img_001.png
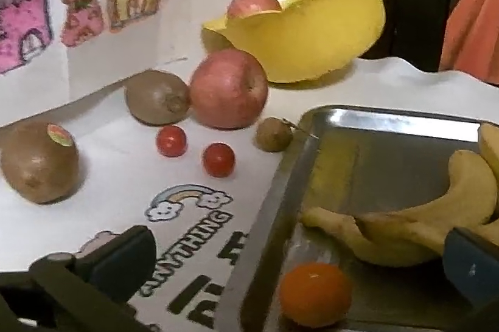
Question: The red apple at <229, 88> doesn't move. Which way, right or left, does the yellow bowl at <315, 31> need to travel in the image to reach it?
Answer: left

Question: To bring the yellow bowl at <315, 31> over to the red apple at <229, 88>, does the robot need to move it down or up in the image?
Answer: down

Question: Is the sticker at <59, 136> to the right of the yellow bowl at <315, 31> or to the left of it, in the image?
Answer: left

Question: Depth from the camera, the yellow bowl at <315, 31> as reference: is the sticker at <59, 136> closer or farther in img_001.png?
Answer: closer

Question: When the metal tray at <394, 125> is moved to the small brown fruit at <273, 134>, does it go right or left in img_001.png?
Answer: left

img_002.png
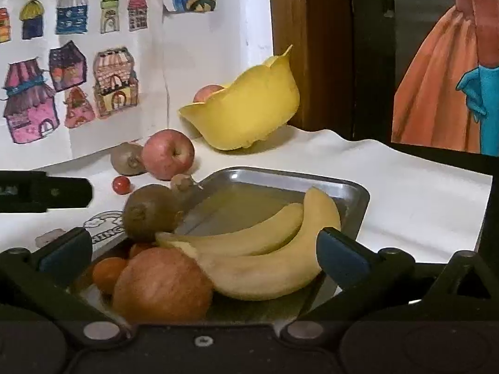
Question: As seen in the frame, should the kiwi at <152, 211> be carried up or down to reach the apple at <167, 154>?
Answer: up

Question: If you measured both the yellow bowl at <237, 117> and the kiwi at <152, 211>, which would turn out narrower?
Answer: the kiwi

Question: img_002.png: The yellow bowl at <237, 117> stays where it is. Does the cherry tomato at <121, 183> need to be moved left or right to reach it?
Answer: right

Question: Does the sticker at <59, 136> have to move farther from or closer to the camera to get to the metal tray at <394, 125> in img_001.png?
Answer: farther

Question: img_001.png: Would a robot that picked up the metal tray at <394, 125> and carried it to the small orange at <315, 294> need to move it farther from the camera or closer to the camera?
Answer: closer

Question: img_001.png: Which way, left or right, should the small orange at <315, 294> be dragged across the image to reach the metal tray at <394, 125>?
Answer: right

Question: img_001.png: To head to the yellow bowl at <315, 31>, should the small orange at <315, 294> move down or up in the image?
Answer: up

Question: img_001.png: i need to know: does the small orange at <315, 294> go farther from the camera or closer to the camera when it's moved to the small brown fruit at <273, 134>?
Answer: farther

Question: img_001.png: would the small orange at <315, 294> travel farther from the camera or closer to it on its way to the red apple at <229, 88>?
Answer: farther

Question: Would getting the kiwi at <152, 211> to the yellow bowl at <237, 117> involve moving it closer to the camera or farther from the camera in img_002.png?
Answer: farther

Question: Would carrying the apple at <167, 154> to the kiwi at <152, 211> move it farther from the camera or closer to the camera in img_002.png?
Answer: closer

